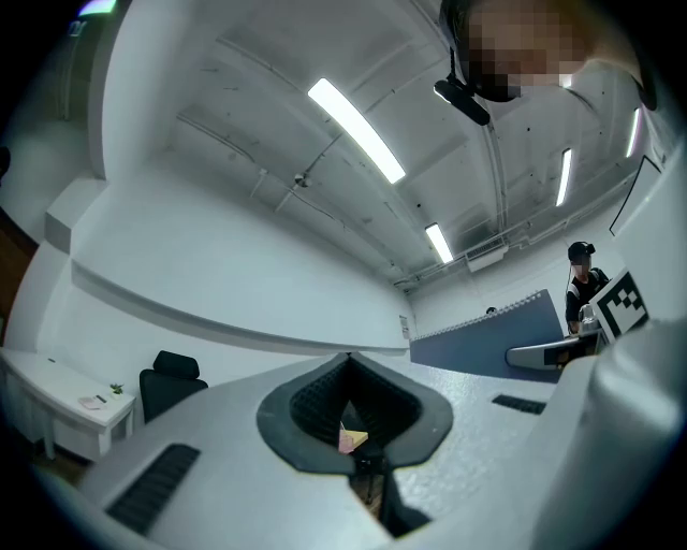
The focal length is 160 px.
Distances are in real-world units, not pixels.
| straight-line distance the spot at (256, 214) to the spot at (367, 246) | 1.93 metres |
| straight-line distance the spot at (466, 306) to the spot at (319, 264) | 3.67 metres |
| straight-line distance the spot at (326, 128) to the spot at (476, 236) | 3.81 metres |
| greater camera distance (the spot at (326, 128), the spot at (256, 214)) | the spot at (256, 214) |
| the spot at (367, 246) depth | 2.97 metres |
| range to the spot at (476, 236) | 3.19 metres |
